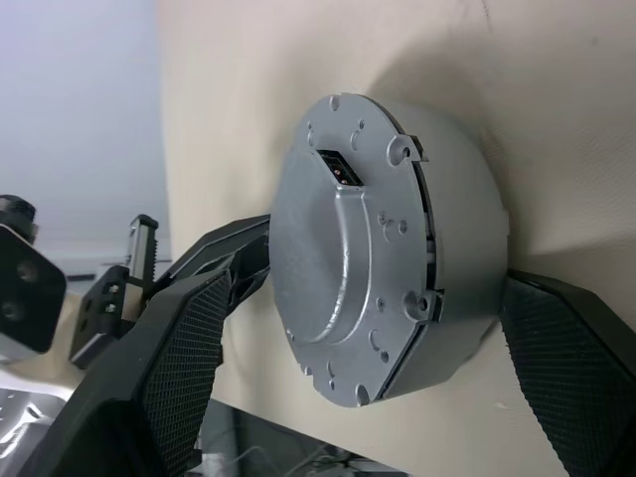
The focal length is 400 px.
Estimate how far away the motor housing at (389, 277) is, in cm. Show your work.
True size ≈ 6.5 cm
Edges: (389, 111), (389, 397)
Size in the image = 397 - 111 = 286 px
Depth = focal length × true size / size in the image = 400 × 6.5 / 286 = 9.1 cm
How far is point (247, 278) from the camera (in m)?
0.15
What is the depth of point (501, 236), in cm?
9.0
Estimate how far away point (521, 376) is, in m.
0.08
